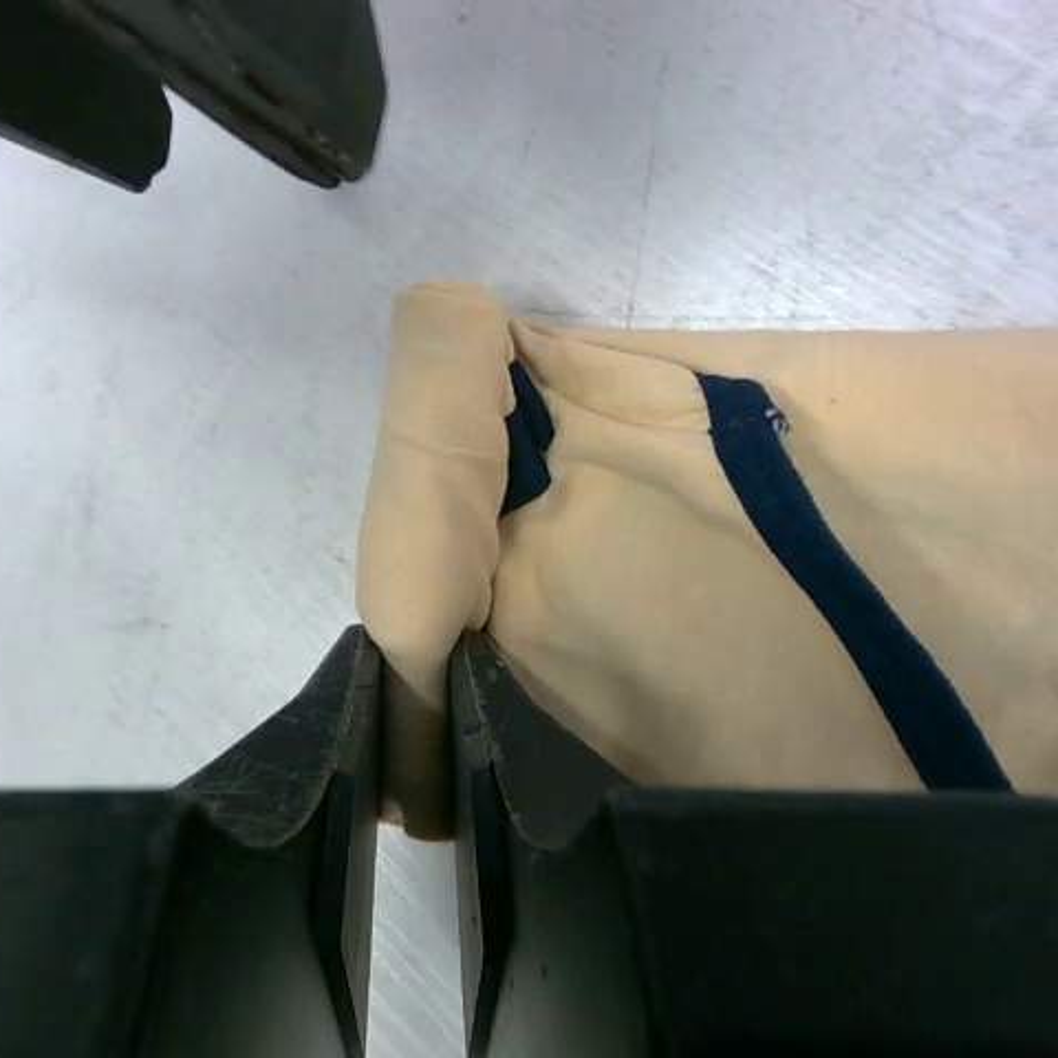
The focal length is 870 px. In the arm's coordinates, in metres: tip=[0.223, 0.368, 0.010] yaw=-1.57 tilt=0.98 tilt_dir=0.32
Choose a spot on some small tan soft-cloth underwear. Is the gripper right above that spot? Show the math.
Small tan soft-cloth underwear: at (962, 461)
Where the gripper would land: (428, 630)
Error right in the picture ~ 0.084 m
Error up in the picture ~ 0.028 m
Picture right, in the arm's axes = (cos(yaw), sin(yaw)) = (cos(-1.57), sin(-1.57)) = (0.001, -1.000)
Picture up, in the arm's axes = (-sin(yaw), cos(yaw)) = (1.000, 0.001)
Move = error right * picture right + error up * picture up = 0.084 * (0.001, -1.000) + 0.028 * (1.000, 0.001) = (0.028, -0.084) m
Target = tip + move = (0.223, 0.368) + (0.028, -0.084) = (0.251, 0.284) m
Distance to move = sqrt(0.028**2 + (-0.084)**2) = 0.089 m
Lined up (within 0.02 m)? 0.089 >= 0.02, so no
